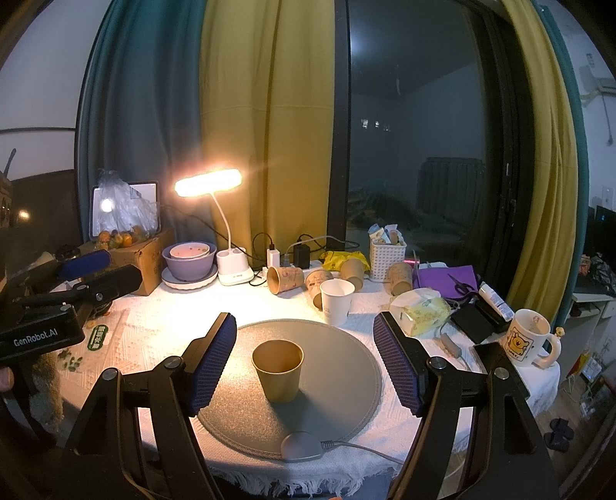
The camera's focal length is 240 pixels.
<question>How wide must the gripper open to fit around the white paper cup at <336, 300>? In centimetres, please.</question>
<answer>6 cm</answer>
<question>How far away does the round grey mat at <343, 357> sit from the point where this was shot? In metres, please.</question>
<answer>0.39 m</answer>
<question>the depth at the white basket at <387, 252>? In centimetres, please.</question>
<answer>64 cm</answer>
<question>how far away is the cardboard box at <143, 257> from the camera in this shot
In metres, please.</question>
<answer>0.50 m</answer>
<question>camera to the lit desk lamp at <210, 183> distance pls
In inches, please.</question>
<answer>19 in</answer>
